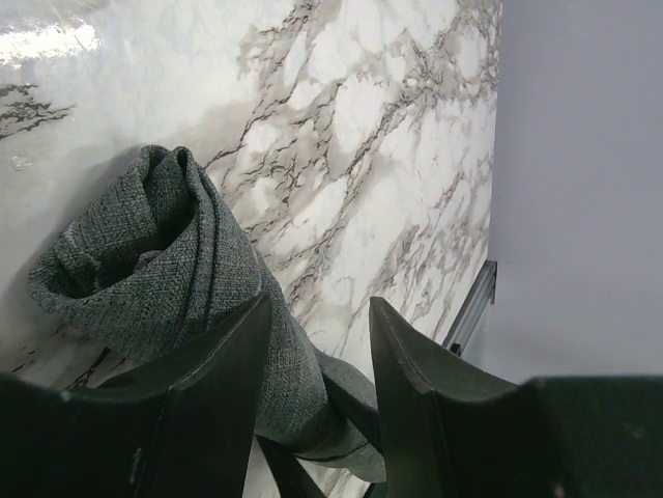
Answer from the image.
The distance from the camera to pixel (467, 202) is 515 mm.
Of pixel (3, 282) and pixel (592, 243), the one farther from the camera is pixel (592, 243).
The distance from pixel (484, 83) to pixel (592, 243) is 313 mm.
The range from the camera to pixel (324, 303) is 257 mm.
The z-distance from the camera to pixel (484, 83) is 490 mm.
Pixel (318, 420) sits 178 mm from the camera.
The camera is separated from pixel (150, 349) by 126 mm.
